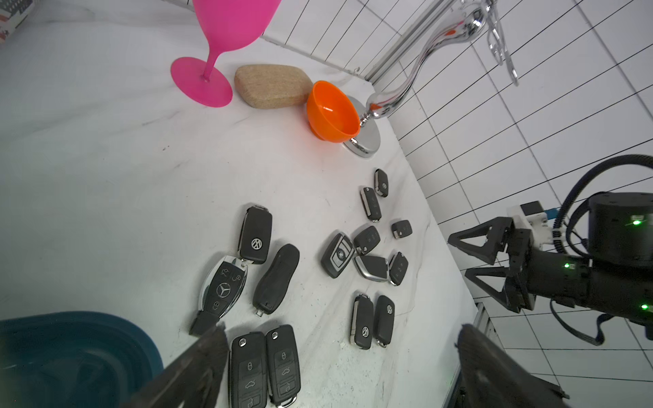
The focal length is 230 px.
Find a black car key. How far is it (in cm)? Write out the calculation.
Location: (280, 337)
Endpoints: (268, 366), (299, 364)
Apparent size = √((299 − 268)² + (366 − 364)²) = 31 px
Actual size ≈ 3.3 cm
Distance from the camera = focal length × actual size / apparent size = 230 × 3.3 / 31 = 24.5 cm
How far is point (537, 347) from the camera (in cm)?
58.0
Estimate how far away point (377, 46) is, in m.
0.662
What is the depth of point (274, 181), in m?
0.337
